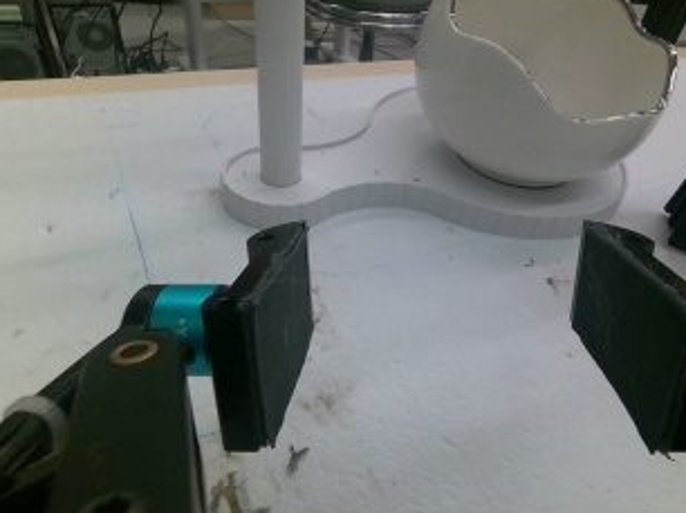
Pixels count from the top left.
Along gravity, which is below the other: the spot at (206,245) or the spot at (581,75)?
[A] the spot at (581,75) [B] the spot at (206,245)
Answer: B
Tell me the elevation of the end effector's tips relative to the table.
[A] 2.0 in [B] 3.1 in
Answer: B
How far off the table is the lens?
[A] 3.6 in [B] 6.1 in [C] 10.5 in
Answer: B
